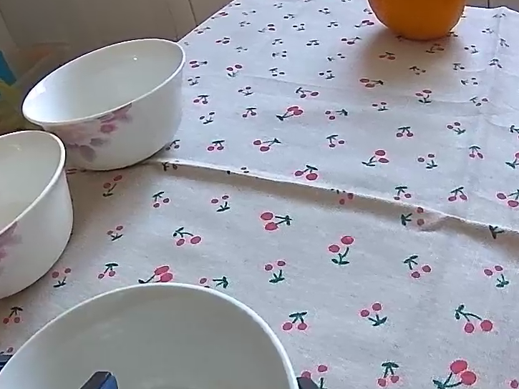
Prompt: After a pan to centre the white bowl at (107, 120) that stops halfway, on which side of centre does the white bowl at (107, 120) remain, left or right?
Response: left

Prompt: Suppose a robot drags the white bowl at (107, 120) a little to the right. Relative to the image, is that away from the centre or toward the centre?
Response: toward the centre

